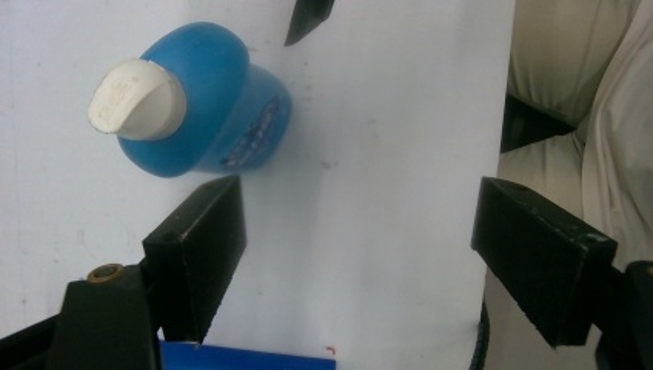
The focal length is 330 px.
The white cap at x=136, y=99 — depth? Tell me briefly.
Maybe 4.9 in.

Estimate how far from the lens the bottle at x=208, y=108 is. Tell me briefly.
Estimated at 6.1 in.

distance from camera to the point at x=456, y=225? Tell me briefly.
It's about 12.6 in away.

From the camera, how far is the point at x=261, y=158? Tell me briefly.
11.6 in or so.

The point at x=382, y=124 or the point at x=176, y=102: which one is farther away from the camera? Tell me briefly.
The point at x=382, y=124, it's more distant.

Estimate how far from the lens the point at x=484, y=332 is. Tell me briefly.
12.7 in from the camera.

